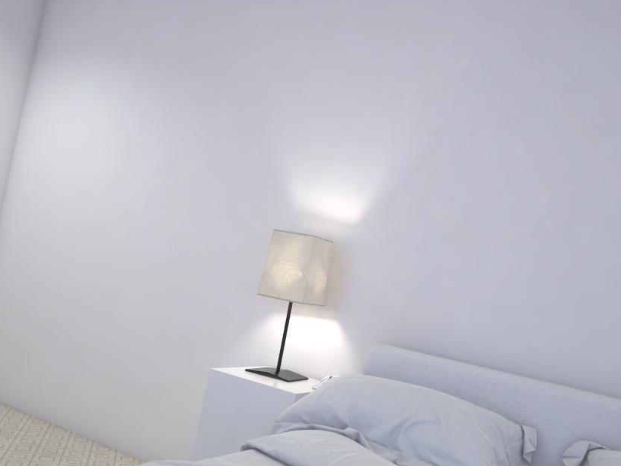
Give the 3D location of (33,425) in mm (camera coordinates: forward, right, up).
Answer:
(3458, -1428, -995)

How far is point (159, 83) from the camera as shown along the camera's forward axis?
353cm

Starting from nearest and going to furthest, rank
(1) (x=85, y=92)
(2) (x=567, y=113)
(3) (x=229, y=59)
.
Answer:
1. (2) (x=567, y=113)
2. (3) (x=229, y=59)
3. (1) (x=85, y=92)

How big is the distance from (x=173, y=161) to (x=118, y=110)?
52 cm

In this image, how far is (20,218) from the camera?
394 cm

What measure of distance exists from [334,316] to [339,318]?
0.07 ft

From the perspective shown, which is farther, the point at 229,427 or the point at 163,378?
the point at 163,378

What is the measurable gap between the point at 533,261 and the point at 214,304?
1.47 metres

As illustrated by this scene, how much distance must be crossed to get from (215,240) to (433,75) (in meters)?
1.25

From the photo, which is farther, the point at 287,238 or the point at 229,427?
the point at 287,238

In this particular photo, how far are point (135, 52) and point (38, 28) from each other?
2.82 feet

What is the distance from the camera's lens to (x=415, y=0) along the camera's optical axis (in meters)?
2.84

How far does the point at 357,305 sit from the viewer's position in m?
2.75

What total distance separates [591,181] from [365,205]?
2.94 ft

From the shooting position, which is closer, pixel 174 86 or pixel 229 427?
pixel 229 427

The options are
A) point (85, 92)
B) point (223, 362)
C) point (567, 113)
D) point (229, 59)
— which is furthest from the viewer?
point (85, 92)

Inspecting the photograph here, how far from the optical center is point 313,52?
306 cm

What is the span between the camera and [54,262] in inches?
147

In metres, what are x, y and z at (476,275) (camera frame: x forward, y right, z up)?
(2.52, 0.63, -0.16)

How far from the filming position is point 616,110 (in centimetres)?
235

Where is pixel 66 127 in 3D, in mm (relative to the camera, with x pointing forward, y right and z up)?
(3850, -1379, 595)

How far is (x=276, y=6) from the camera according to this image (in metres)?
3.21

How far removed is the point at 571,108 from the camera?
244cm
